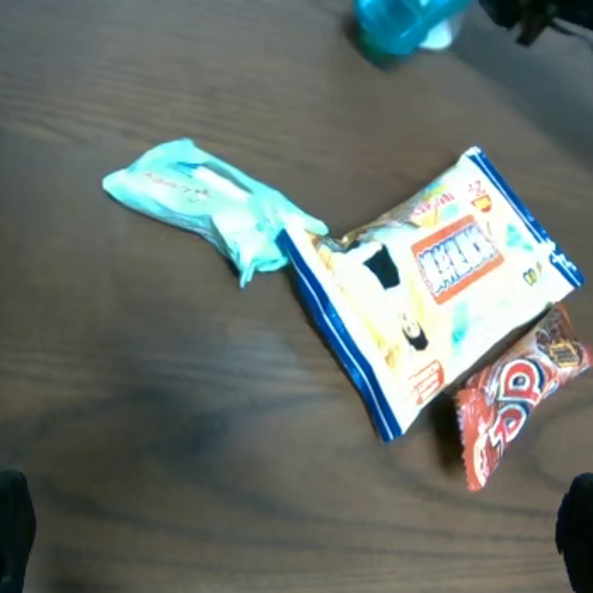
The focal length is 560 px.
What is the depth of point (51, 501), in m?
0.259
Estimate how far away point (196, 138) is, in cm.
40.4
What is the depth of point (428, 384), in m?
0.322
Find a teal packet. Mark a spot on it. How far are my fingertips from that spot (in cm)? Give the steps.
Where the fingertips would meet: pixel (286, 504), depth ≈ 9.5 cm
Teal packet: pixel (179, 184), depth ≈ 34.2 cm
Ahead = object depth − fingertip depth = 34.2 − 9.5 = 24.7 cm
Right of the fingertips ≈ -6.9 cm
Down from the fingertips ≈ -11.0 cm
Distance = √(ahead² + right² + down²) = √(24.7² + (-6.9)² + (-11.0)²) = 27.9 cm
